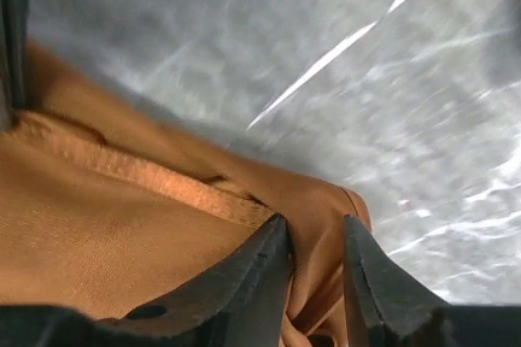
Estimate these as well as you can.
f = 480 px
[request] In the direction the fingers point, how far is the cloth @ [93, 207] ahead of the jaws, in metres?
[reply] 0.010
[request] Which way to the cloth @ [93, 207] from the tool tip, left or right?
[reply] left
